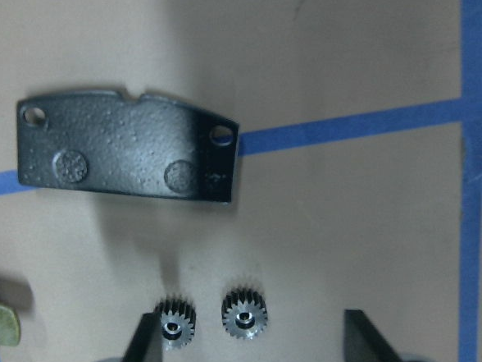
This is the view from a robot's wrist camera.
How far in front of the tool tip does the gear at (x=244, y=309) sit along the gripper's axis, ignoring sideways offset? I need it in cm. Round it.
2
